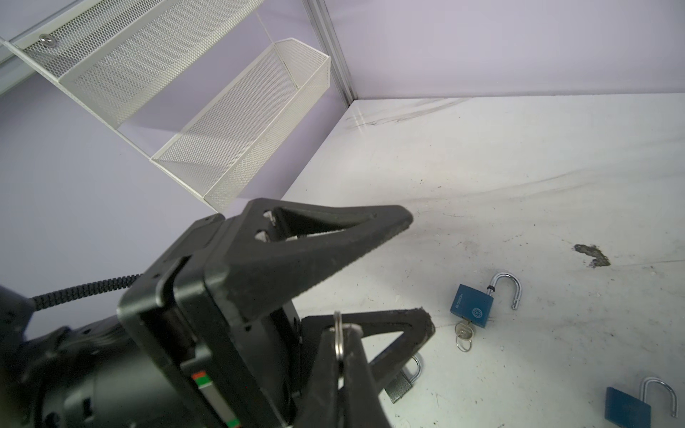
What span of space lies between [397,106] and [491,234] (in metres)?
0.38

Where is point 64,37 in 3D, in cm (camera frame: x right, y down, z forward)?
(-34.1, -19.7, 29.8)

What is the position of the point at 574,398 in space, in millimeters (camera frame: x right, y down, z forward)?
(218, 165, 222)

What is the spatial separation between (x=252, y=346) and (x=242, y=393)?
0.042ft

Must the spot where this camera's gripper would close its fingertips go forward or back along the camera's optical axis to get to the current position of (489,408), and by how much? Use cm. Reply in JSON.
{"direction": "forward", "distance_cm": 14.6}

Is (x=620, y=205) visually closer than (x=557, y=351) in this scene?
No

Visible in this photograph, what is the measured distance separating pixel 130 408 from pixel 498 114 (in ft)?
1.85

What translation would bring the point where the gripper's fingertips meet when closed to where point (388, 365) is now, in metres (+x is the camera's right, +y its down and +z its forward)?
(0.025, 0.020, 0.020)

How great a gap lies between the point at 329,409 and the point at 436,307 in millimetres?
291

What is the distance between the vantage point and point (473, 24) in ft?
1.43

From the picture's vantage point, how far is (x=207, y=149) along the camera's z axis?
1.461 feet

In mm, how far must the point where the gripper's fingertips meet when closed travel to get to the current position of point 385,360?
37

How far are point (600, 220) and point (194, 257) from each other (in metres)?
0.42

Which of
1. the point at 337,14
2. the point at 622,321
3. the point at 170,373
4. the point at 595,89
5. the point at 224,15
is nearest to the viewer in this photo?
the point at 170,373

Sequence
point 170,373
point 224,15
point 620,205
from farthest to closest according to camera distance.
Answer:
point 224,15 > point 620,205 > point 170,373

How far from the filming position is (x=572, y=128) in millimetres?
369

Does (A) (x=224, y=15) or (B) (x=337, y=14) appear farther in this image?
(B) (x=337, y=14)

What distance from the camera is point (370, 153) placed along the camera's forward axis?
1.744 ft

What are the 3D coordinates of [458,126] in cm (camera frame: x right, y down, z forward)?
(23.6, -14.8, 47.0)

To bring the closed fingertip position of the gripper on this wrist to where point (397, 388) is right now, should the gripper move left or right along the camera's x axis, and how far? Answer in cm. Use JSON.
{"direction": "right", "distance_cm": 6.8}

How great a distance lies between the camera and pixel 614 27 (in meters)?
0.34

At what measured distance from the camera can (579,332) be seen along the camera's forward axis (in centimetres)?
24.4

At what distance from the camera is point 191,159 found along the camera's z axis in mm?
429

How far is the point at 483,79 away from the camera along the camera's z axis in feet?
1.61

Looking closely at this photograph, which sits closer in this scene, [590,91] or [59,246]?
[59,246]

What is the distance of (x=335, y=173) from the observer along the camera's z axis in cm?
54.5

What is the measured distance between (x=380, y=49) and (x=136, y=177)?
1.838 feet
